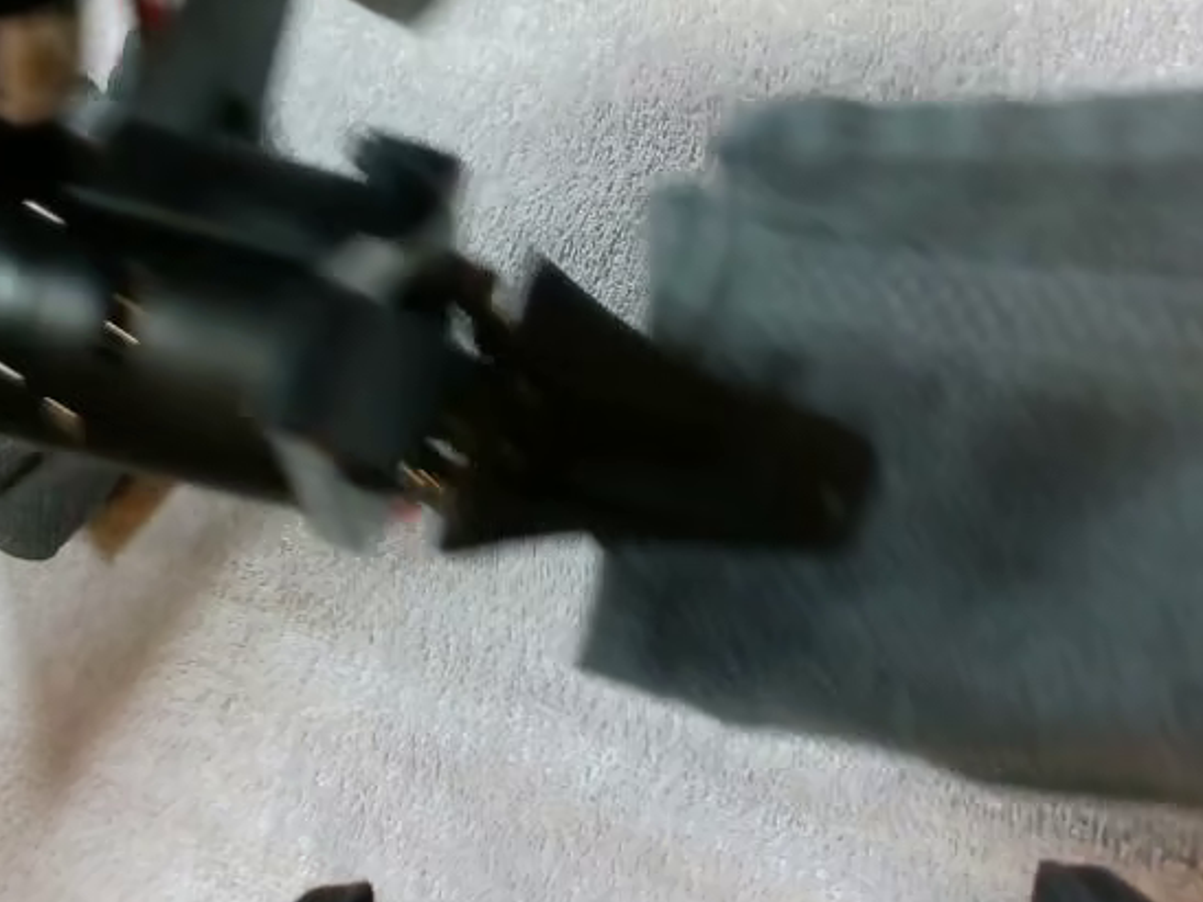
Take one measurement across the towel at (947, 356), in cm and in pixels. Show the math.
True span ~ 16.9 cm
Opposite edges: (947, 102), (947, 769)
Apparent span = 769 - 102 = 667 px
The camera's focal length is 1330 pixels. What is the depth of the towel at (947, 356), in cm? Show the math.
Depth = focal length * true span / apparent span = 1330 * 16.9 / 667 = 33.7 cm
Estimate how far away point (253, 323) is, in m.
0.21
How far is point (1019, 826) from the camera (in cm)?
30.8
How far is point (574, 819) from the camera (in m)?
0.38
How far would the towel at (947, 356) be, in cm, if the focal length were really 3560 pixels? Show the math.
Depth = focal length * true span / apparent span = 3560 * 16.9 / 667 = 90.2 cm
